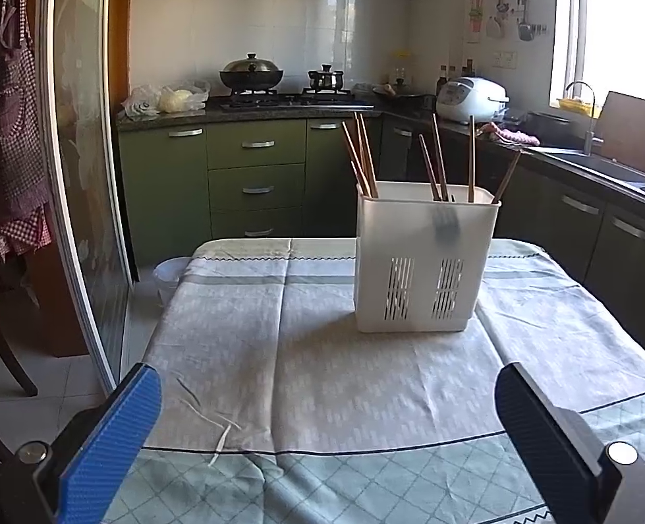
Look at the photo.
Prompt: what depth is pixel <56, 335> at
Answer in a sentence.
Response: From where the picture was taken, pixel <56, 335> is about 4.3 feet away.

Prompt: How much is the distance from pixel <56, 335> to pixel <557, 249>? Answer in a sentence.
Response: A straight line from pixel <56, 335> to pixel <557, 249> would be 5.8 feet long.

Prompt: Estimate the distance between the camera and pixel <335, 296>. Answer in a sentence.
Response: The depth at pixel <335, 296> is 1.7 feet.

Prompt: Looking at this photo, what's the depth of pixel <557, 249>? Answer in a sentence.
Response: Pixel <557, 249> sits 3.4 feet from the camera.

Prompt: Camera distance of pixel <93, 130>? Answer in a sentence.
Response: The distance between the lens and pixel <93, 130> is 4.0 feet.

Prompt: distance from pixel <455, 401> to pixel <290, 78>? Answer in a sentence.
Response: Measured in 3D, the distance from pixel <455, 401> to pixel <290, 78> is 7.3 feet.

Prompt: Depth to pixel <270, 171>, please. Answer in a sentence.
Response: Pixel <270, 171> appears at a camera distance of 6.1 feet.

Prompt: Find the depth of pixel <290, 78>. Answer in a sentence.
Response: Pixel <290, 78> has a depth from the camera of 7.2 feet.

